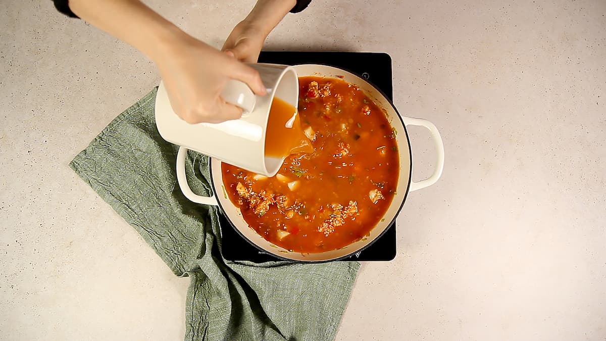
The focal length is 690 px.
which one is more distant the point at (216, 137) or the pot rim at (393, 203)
The more distant is the pot rim at (393, 203).
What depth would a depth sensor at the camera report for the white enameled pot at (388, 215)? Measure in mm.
The white enameled pot at (388, 215) sits about 997mm away.
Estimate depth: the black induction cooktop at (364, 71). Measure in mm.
Roughly 1075mm from the viewpoint.
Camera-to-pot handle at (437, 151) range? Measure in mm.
I'd estimate 987mm.
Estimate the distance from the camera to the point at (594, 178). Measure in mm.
Depth: 1126mm.
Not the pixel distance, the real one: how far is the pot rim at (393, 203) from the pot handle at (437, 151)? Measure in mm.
approx 98mm
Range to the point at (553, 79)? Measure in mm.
It's roughly 1131mm from the lens.
